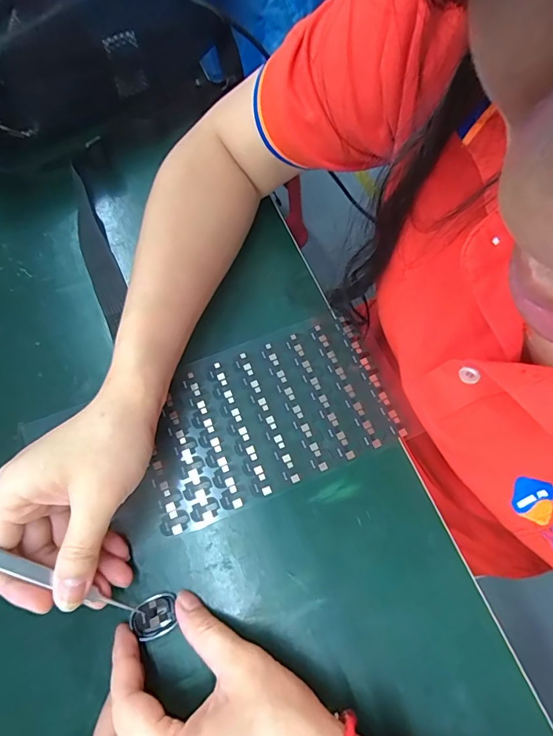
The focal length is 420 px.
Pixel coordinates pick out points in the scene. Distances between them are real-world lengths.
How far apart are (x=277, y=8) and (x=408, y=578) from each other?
793 mm

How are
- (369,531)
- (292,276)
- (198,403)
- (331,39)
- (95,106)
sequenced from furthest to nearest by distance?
1. (95,106)
2. (292,276)
3. (198,403)
4. (369,531)
5. (331,39)

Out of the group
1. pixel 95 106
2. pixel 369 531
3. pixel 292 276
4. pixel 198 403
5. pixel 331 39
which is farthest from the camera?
pixel 95 106

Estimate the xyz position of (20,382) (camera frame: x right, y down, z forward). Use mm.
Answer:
(-191, 12, 315)

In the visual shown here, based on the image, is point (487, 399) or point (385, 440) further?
point (385, 440)

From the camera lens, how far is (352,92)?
0.24 meters

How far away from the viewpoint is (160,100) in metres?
0.40

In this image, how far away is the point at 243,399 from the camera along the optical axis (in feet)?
1.01

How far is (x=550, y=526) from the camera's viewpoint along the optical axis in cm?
22.3

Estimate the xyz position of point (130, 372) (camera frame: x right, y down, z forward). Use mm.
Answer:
(-86, 3, 249)

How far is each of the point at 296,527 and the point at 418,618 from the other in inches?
3.59

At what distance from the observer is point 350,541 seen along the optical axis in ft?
0.90

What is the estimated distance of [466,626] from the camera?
0.854 feet

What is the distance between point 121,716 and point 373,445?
20.5cm

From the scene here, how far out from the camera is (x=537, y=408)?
0.19 metres

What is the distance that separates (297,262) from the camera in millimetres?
347

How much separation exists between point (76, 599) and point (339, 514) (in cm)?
15.9

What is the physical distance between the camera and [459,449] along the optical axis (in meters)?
0.27

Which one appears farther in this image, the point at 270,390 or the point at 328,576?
the point at 270,390

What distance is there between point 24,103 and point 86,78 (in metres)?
0.06

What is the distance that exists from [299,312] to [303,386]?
62mm

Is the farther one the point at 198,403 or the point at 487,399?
the point at 198,403

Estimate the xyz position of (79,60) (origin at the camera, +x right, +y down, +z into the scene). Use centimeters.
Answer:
(-17.2, -26.9, 37.2)
